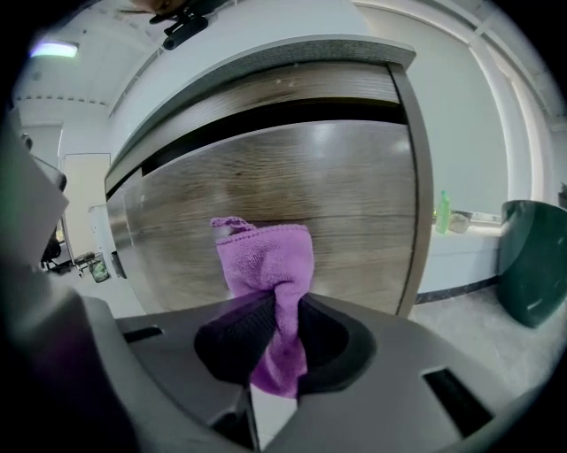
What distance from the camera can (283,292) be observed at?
0.310 ft

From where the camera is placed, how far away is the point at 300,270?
0.098 m

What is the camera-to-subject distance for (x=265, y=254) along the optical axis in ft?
0.332

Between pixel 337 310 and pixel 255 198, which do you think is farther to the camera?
pixel 255 198

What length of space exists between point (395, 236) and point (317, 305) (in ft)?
0.282

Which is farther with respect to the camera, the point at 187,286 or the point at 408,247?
the point at 187,286

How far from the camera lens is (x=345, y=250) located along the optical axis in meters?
0.103

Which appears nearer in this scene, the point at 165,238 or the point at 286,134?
the point at 286,134

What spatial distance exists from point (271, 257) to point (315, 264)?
0.037 m

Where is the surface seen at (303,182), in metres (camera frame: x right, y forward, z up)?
(0.013, 0.096, 0.032)

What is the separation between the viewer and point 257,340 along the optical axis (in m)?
0.074

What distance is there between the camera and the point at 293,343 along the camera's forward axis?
3.60 inches

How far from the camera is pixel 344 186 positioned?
0.306 feet

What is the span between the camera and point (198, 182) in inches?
4.17

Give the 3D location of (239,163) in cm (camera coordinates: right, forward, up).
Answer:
(-3.7, 9.9, 5.1)

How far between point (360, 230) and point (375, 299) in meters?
0.077

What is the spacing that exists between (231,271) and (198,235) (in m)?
0.051

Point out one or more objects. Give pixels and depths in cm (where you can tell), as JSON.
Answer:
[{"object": "dark green bin", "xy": [532, 262]}, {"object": "sink cabinet", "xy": [336, 195], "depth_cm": 9.5}, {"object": "green bottle", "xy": [442, 211]}, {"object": "purple cloth", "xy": [266, 257], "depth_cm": 10.1}]
